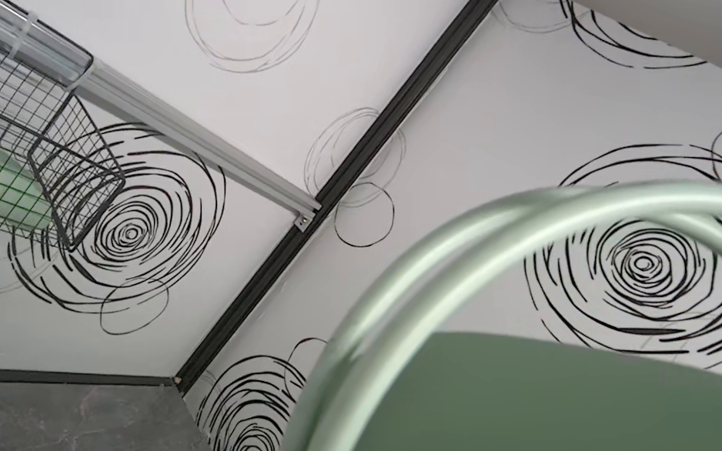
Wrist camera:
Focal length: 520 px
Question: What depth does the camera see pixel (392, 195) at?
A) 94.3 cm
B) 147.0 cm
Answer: A

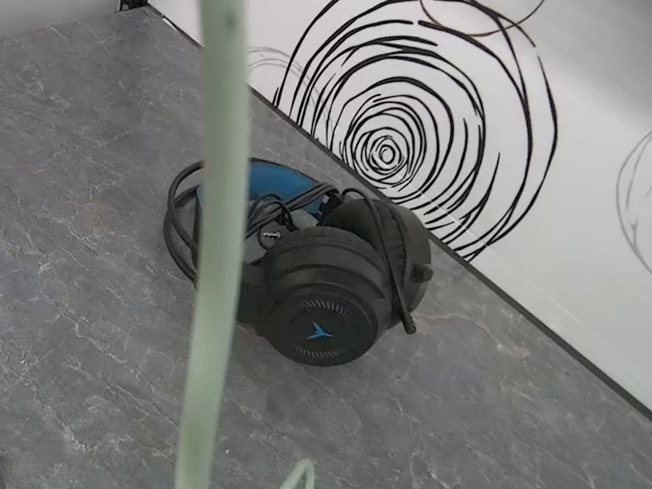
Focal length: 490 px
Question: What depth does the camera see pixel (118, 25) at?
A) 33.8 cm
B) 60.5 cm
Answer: B

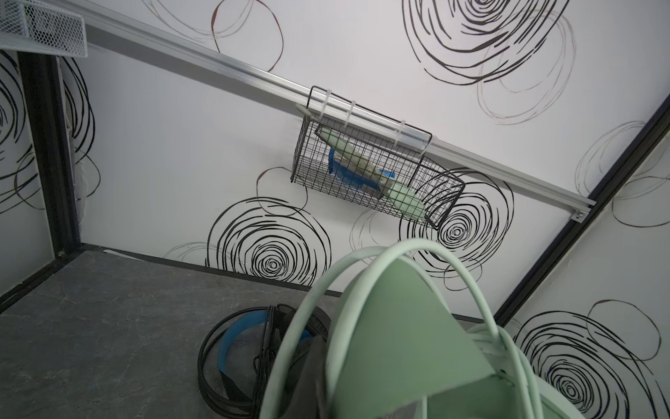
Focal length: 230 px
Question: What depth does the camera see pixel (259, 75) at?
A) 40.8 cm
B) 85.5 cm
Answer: A

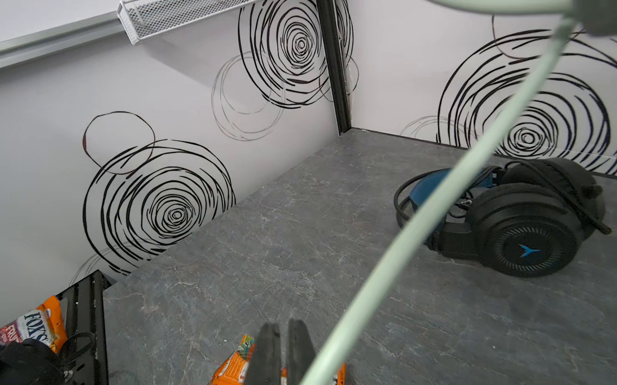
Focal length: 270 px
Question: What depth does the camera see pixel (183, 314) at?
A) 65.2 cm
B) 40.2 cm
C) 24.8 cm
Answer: B

